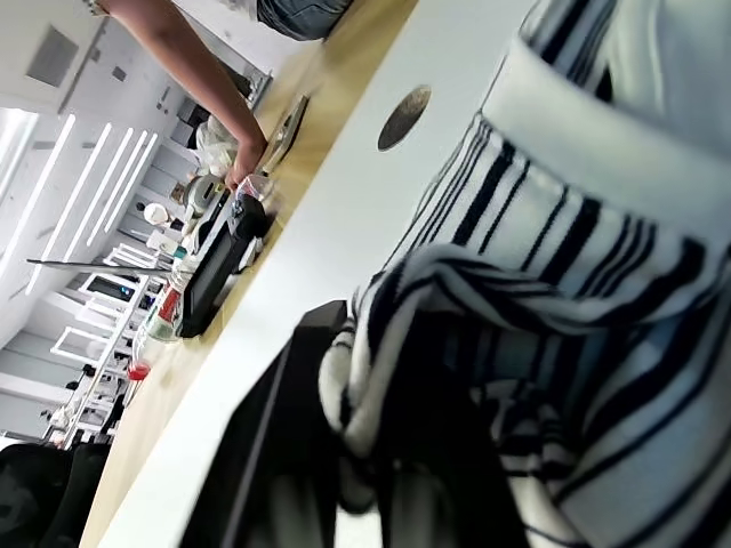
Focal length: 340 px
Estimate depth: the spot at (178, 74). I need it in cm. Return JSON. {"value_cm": 68.1}
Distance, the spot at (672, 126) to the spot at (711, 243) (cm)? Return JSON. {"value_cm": 3.4}
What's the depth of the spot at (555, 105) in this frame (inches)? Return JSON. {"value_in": 4.4}
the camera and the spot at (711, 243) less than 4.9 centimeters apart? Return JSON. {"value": false}
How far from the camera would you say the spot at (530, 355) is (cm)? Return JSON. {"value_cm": 8.3}
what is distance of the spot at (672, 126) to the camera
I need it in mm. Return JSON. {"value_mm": 84}
